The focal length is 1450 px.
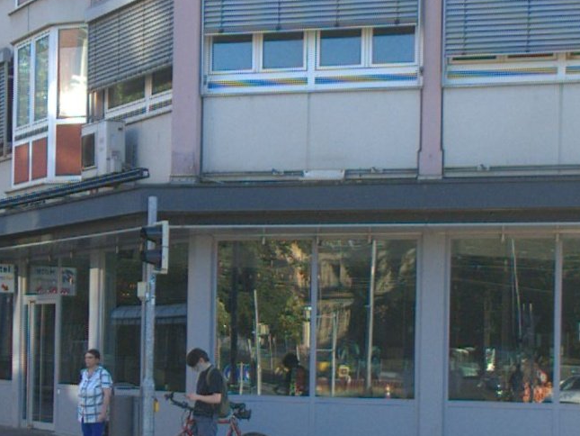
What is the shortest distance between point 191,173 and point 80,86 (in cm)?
488

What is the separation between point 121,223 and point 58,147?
3.88 meters

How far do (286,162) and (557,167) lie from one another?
351cm

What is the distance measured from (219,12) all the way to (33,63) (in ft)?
19.1

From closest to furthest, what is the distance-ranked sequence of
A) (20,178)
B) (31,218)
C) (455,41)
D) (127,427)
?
(127,427) → (455,41) → (31,218) → (20,178)

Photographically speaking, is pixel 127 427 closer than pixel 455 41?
Yes

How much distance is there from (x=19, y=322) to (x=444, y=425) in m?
9.46

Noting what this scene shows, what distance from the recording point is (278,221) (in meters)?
19.5

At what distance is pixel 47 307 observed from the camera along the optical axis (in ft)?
84.1

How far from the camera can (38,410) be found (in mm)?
25618

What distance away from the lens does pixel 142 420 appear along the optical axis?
18.2 metres

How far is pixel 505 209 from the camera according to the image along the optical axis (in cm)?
1933

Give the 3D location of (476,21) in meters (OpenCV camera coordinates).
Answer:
(2.36, -2.40, 19.46)

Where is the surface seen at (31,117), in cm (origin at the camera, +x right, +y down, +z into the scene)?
(-442, -167, 2482)

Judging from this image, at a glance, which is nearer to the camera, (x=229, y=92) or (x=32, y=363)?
(x=229, y=92)

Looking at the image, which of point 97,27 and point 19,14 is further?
point 19,14

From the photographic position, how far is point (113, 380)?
743 inches

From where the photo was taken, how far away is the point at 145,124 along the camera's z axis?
22.1 meters

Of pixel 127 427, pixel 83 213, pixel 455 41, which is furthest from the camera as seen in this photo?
pixel 83 213

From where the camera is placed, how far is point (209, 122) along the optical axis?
20.2 m

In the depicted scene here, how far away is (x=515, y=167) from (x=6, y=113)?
10.8 m

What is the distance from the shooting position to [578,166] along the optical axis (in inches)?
756

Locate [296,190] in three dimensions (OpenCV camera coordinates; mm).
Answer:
(77, -336, 19244)
